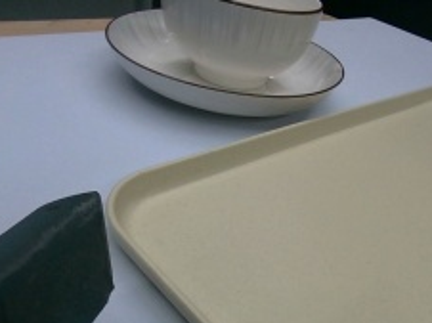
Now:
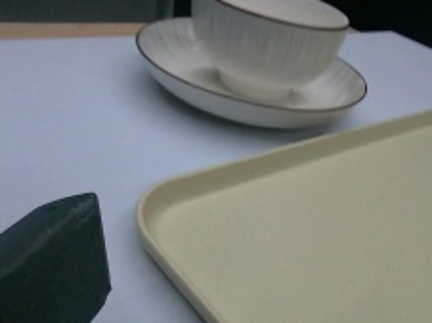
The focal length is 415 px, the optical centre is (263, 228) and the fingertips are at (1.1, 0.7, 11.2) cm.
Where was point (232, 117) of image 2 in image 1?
[207, 107]
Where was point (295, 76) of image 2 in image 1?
[270, 63]
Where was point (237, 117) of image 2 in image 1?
[213, 107]
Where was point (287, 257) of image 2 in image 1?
[268, 247]
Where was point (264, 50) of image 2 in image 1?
[236, 37]
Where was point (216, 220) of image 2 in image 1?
[193, 212]
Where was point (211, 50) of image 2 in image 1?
[183, 41]
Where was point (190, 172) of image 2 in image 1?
[163, 164]
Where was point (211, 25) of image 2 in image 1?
[181, 14]
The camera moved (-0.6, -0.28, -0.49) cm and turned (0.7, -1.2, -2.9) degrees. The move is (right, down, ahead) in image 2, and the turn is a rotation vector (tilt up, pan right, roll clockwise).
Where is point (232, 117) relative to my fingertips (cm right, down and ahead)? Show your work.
Match in image 1: (207, 107)
Lens distortion: small
With the camera's turn undone = (207, 107) rotated by (-0.7, 1.2, 2.9) degrees = (222, 110)
Disparity in x = 222 - 232 = -10 px
Pixels from centre = 222 - 263 = -41 px
Depth = (focal length × move right - pixels from centre × move ahead) / disparity = (415 × (-0.6) - (-41) × (-0.49)) / (-10) = (-249 - 20.09) / (-10) = -269.09 / (-10) = 26.9 cm
Right of the camera = (x - centre x) × depth / focal length = (232 - 263) × 26.9 / 415 = -2.0 cm
Down from the camera = (y - centre y) × depth / focal length = (117 - 228) × 26.9 / 415 = -7.2 cm
Offset = (right, down, depth) - fingertips = (-2.0, -7.2, 26.9) - (1.1, 0.7, 11.2) = (-3.1, -7.9, 15.7) cm
Would the fingertips close on that exact spot? no
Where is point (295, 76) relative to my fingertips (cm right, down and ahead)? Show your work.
Match in image 1: (270, 63)
Lens distortion: small
With the camera's turn undone = (270, 63) rotated by (-0.7, 1.2, 2.9) degrees = (287, 69)
Disparity in x = 287 - 295 = -8 px, too small to triangulate
Estimated depth ≈ 28.7 cm
Right of the camera = (x - centre x) × depth / focal length = (295 - 263) × 28.7 / 415 = 2.2 cm
Down from the camera = (y - centre y) × depth / focal length = (76 - 228) × 28.7 / 415 = -10.5 cm
Offset = (right, down, depth) - fingertips = (2.2, -10.5, 28.7) - (1.1, 0.7, 11.2) = (1.1, -11.2, 17.5) cm
Would the fingertips close on that exact spot? no
